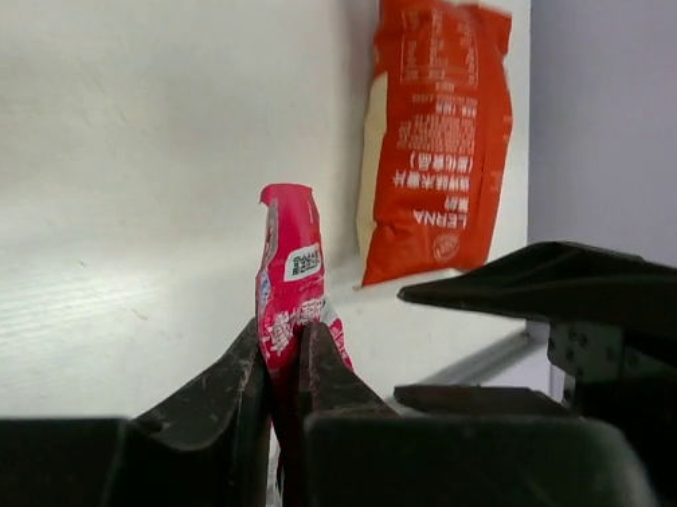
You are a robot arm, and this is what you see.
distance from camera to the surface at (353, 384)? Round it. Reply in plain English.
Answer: Relative to the camera, the surface at (353, 384) sits at a depth of 10 centimetres.
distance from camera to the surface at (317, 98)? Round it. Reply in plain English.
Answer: Relative to the camera, the surface at (317, 98) sits at a depth of 45 centimetres.
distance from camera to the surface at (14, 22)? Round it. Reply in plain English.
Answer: Relative to the camera, the surface at (14, 22) sits at a depth of 29 centimetres.
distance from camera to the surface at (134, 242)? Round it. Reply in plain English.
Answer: Relative to the camera, the surface at (134, 242) sits at a depth of 35 centimetres.
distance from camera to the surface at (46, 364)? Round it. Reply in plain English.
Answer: Relative to the camera, the surface at (46, 364) sits at a depth of 32 centimetres.
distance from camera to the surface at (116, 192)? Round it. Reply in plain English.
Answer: Relative to the camera, the surface at (116, 192) sits at a depth of 34 centimetres.
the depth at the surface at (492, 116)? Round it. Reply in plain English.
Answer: The depth of the surface at (492, 116) is 47 centimetres.
